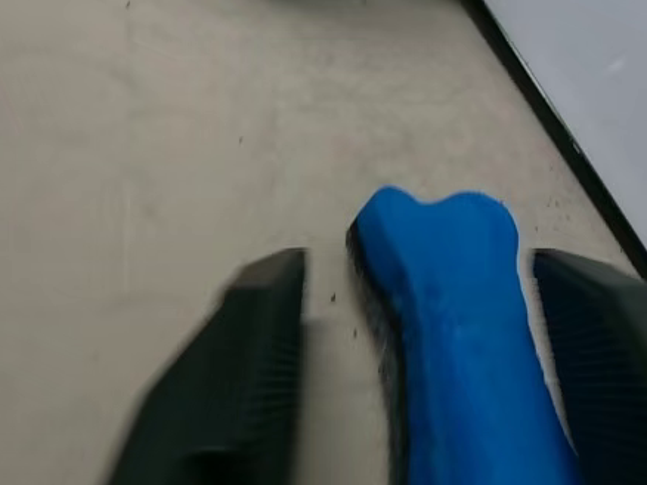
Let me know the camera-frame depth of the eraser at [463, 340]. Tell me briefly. About 10.0 cm.
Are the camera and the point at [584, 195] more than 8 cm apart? Yes.
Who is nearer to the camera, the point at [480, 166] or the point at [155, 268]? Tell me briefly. The nearer one is the point at [155, 268].
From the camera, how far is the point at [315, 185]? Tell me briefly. Around 13.9 cm.
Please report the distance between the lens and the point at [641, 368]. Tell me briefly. 6.8 cm, roughly.
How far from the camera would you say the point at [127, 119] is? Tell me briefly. 13.1 cm from the camera.
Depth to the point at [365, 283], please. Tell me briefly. The camera is 12.3 cm from the point at [365, 283].
